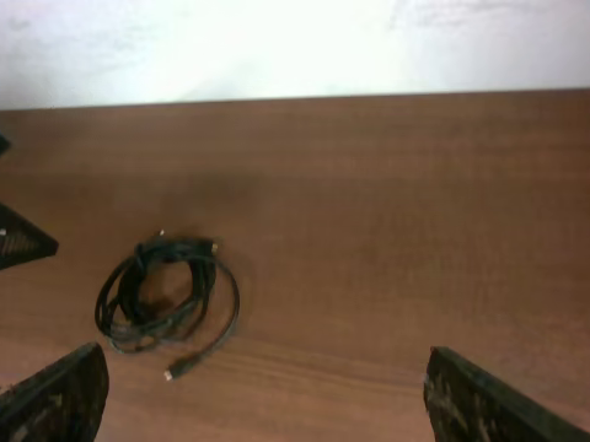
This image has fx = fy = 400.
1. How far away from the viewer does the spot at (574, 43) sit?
About 512 mm
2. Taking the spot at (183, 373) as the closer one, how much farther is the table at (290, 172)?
About 115 mm
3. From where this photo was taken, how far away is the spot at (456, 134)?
About 565 mm
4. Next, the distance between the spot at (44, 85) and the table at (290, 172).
About 492 mm
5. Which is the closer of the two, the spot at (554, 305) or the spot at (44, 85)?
The spot at (554, 305)
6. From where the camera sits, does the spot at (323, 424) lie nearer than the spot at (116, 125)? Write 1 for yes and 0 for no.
1
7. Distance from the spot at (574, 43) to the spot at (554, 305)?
About 324 mm
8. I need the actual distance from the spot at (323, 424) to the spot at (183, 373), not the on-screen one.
About 170 mm
